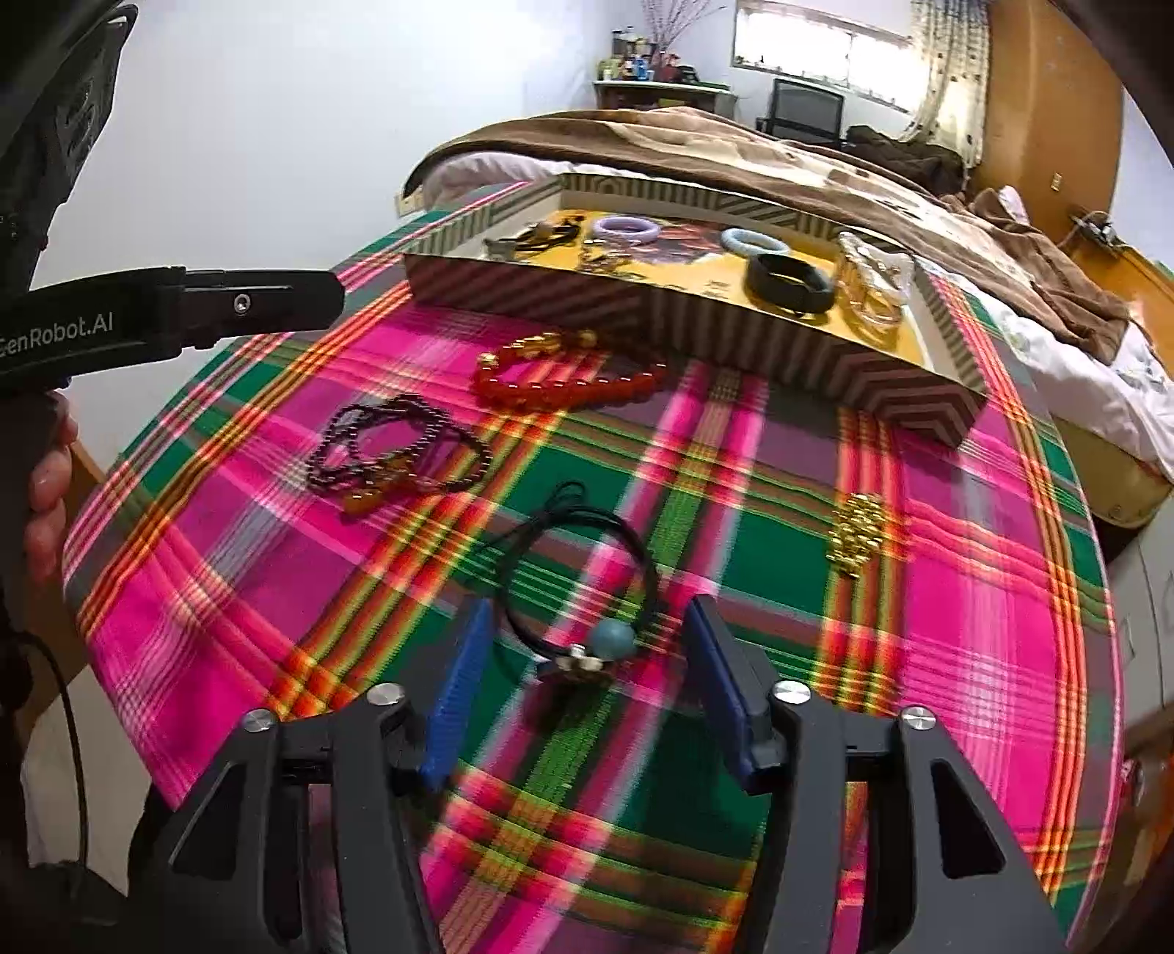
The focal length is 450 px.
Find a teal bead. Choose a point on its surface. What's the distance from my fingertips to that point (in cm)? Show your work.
Where the fingertips would meet: pixel (587, 617), depth ≈ 12.9 cm
Teal bead: pixel (609, 641), depth ≈ 11.0 cm
Forward = object depth - fingertip depth = 11.0 - 12.9 = -1.9 cm
Right of the fingertips ≈ 0.5 cm
Down from the fingertips ≈ 0.1 cm
Distance = √(forward² + right² + down²) = √((-1.9)² + 0.5² + 0.1²) = 2.0 cm
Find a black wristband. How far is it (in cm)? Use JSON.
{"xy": [789, 282], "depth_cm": 22.1}
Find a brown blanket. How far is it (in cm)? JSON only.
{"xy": [687, 144], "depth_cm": 79.9}
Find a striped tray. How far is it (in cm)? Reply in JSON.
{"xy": [939, 398], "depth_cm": 15.6}
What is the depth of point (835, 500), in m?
0.152
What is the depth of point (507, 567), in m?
0.138
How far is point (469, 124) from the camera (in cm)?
133.7
